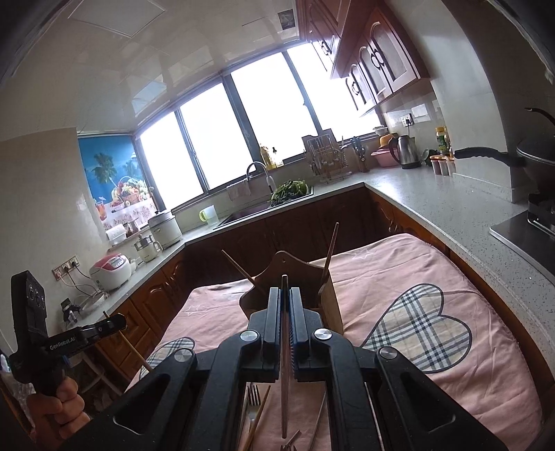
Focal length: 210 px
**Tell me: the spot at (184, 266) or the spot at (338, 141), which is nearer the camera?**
the spot at (184, 266)

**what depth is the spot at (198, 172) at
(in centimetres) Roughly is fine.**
approximately 216 centimeters

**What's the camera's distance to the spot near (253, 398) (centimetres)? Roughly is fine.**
approximately 29 centimeters

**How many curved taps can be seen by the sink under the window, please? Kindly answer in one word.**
One

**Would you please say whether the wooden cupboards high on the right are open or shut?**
They are shut.

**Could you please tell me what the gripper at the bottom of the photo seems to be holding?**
It seems to be holding a thin, upright stick between its dark jaws.

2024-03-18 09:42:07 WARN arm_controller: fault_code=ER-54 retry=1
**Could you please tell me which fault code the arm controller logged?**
The arm controller logged fault code ER-54.

